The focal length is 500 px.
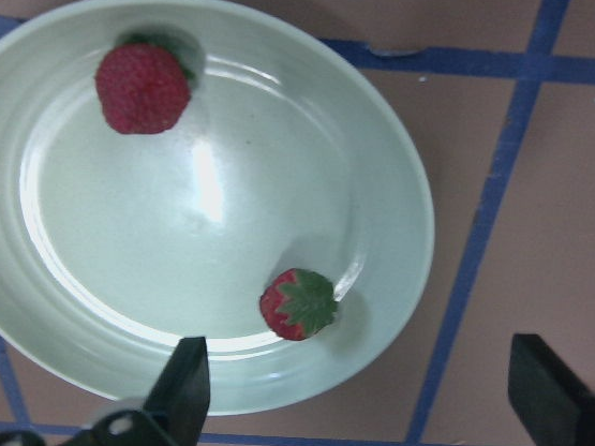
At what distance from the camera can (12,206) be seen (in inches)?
8.30

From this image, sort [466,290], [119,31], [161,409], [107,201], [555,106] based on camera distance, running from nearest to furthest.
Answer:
[161,409]
[119,31]
[555,106]
[107,201]
[466,290]

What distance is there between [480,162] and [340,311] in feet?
0.302

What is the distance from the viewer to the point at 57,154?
20.1 centimetres

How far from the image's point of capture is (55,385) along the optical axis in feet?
0.942

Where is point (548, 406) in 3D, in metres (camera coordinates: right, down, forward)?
(0.059, 0.044, 0.116)

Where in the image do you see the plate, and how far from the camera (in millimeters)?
[186, 214], 216 millimeters

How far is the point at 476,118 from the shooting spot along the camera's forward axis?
0.193m

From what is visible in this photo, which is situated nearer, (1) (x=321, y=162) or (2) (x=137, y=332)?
(1) (x=321, y=162)

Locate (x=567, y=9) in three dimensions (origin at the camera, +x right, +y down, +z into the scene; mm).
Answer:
(94, -75, 170)

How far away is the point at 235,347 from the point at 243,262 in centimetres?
5.2

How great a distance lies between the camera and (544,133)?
195 mm

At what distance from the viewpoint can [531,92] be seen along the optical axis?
187 mm

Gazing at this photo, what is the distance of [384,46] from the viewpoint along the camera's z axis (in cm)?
18.0

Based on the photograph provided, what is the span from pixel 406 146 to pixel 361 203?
0.040 metres

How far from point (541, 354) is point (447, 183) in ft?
0.321

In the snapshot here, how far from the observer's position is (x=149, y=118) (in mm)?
167
